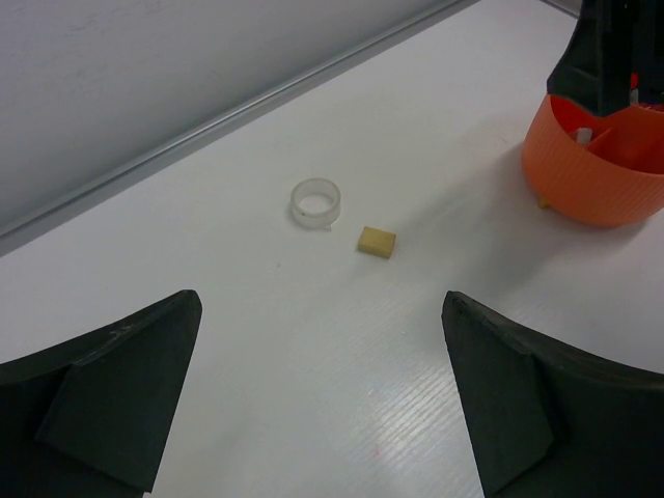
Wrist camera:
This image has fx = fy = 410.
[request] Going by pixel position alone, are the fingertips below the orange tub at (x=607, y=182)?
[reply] yes
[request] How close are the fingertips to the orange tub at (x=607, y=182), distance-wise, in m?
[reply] 0.310
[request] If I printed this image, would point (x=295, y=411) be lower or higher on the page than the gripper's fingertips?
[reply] lower
